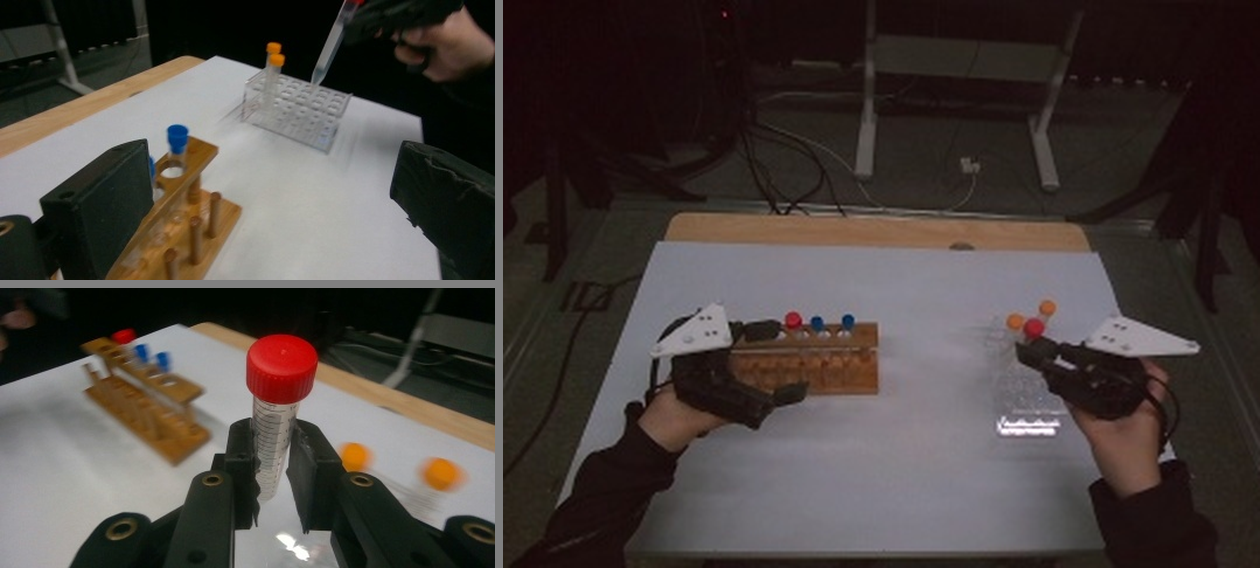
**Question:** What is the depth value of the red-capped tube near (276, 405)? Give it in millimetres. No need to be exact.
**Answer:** Depth: 70 millimetres.

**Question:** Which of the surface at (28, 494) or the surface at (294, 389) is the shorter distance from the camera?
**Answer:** Should be the surface at (294, 389).

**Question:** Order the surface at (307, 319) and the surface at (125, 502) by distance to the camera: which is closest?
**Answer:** It's the surface at (125, 502).

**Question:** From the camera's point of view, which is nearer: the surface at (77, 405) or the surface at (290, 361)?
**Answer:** The closer one is the surface at (290, 361).

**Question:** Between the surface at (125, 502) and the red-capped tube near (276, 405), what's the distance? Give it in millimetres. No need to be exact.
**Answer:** Just about 274 millimetres.

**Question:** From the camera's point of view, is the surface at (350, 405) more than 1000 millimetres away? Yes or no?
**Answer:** No.

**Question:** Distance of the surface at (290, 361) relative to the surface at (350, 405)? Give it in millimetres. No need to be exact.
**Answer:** Around 379 millimetres, point to point.

